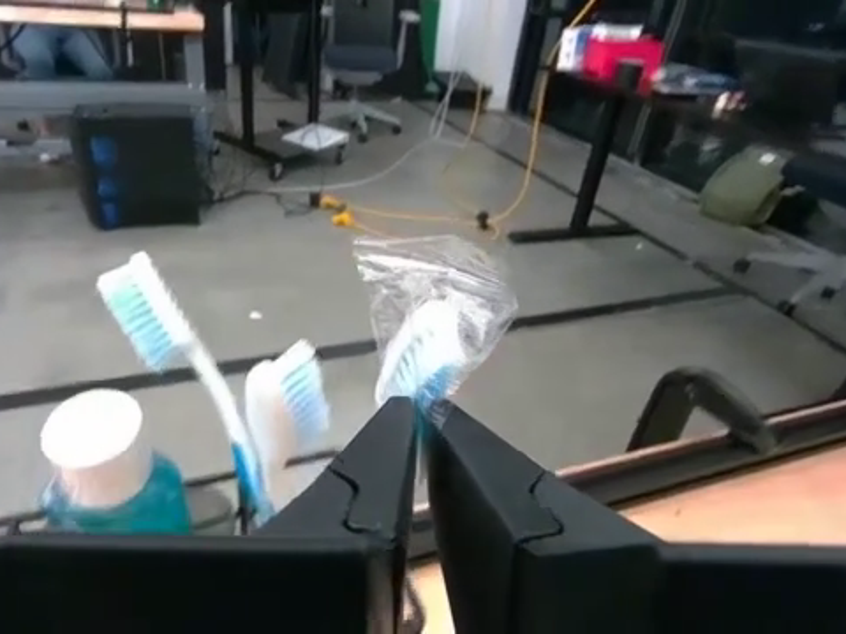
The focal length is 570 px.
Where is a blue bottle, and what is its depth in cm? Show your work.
Position in the image: (113, 493)
Endpoints: (51, 461), (171, 461)
Apparent size = 171 - 51 = 120 px
Real size ~ 3.1 cm
Depth = focal length * real size / apparent size = 570 * 3.1 / 120 = 14.7 cm
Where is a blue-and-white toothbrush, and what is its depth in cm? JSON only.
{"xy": [136, 296], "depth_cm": 16.1}
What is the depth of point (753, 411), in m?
0.367
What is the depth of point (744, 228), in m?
3.123
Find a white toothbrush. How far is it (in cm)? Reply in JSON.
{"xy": [284, 398], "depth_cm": 12.2}
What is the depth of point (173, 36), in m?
2.520
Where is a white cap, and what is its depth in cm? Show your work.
Position in the image: (97, 451)
Endpoints: (74, 396), (126, 500)
Apparent size = sqrt((126 - 74)**2 + (500 - 396)**2) = 116 px
Real size ~ 2.9 cm
Depth = focal length * real size / apparent size = 570 * 2.9 / 116 = 14.2 cm
